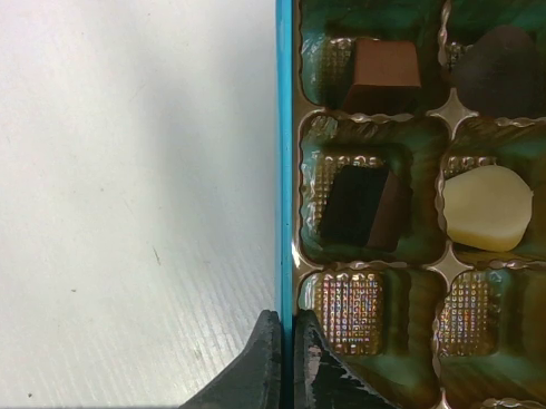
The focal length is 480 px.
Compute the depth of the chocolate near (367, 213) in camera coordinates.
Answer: 7.3 inches
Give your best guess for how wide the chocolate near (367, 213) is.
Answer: 1.3 inches
